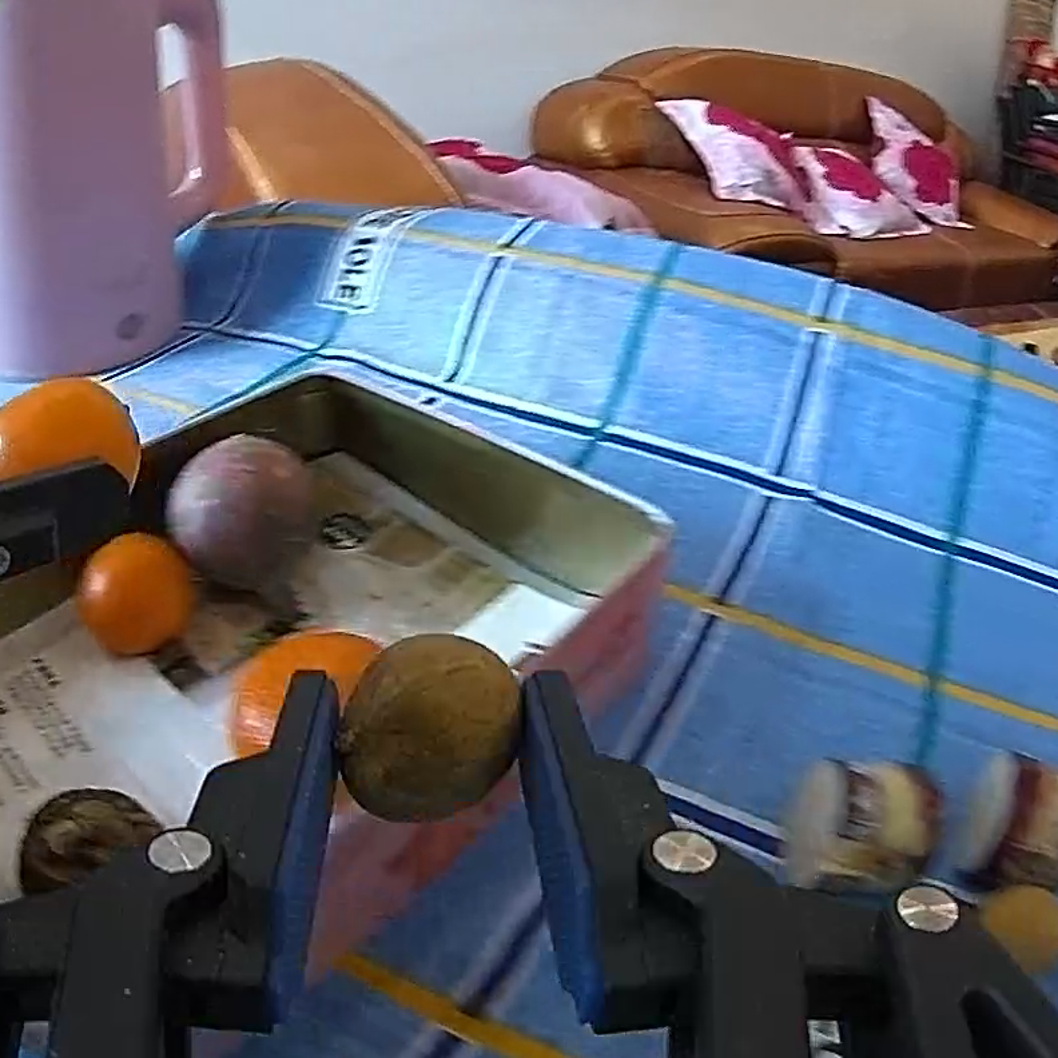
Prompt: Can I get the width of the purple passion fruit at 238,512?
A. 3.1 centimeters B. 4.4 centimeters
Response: B

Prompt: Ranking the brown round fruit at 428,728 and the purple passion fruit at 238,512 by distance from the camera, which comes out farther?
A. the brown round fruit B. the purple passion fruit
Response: B

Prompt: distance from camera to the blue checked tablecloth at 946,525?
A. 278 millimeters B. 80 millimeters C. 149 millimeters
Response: A

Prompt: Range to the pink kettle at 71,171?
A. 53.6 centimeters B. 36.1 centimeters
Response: B

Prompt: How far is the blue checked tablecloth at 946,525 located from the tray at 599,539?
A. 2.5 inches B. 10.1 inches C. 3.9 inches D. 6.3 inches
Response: D

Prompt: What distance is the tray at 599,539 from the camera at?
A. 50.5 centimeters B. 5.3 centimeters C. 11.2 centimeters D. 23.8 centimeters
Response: D

